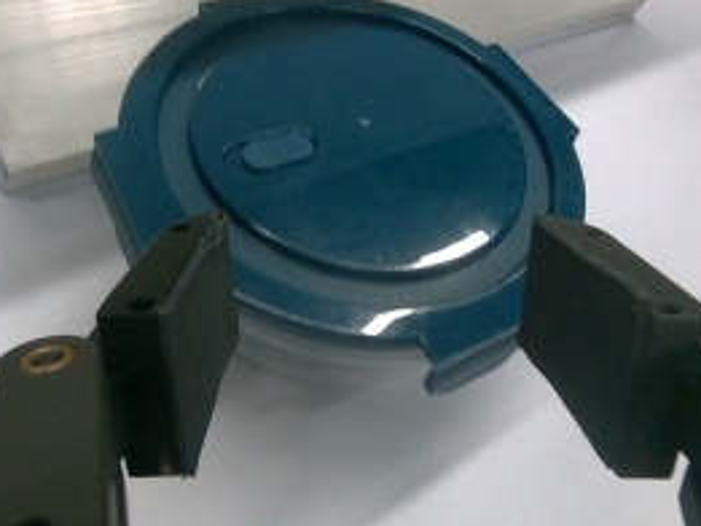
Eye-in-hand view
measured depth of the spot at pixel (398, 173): 18cm
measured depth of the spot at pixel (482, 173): 18cm
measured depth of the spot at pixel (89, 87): 24cm
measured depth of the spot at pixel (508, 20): 34cm
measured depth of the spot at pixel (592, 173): 30cm
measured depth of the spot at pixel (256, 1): 21cm
